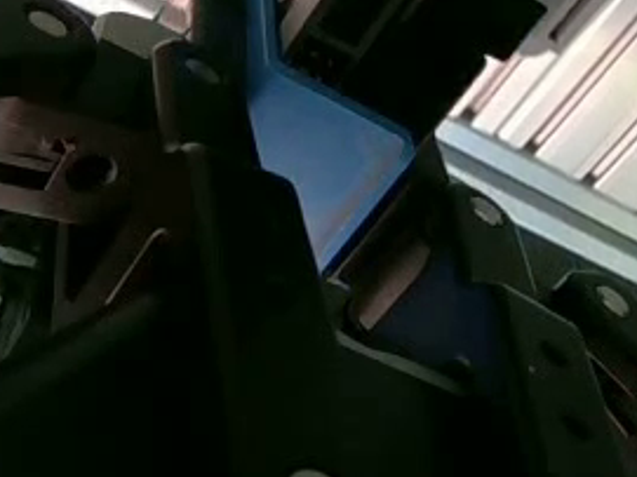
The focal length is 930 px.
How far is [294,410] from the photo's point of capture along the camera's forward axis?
2.95 inches

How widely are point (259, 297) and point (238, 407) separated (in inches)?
0.52

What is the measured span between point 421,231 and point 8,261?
3.942 ft

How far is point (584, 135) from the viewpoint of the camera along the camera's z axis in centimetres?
47.5

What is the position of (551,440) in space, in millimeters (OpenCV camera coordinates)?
(21, 18, 88)

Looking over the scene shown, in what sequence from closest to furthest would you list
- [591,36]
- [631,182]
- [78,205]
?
[78,205], [591,36], [631,182]

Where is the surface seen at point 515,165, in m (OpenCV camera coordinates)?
(0.099, -0.038, 0.484)

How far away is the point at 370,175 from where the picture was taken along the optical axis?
0.135 metres

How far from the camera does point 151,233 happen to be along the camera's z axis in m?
0.095

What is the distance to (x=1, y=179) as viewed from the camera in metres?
0.103

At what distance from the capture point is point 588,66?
17.77 inches

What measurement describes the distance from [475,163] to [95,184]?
390 millimetres

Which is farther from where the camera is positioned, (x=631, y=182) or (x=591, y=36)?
(x=631, y=182)

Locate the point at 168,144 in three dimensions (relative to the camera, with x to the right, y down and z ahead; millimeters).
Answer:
(-17, -10, 101)

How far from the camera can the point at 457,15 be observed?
0.124 metres

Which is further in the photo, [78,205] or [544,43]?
[544,43]

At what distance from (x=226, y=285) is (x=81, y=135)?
0.034m

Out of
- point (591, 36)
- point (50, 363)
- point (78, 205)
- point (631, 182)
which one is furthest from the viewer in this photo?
point (631, 182)

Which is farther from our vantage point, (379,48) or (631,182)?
(631,182)

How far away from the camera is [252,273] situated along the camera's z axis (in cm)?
8.4

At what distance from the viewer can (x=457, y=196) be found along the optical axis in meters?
0.130

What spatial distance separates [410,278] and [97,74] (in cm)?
4.9

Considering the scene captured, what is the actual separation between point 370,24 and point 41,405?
0.243 ft
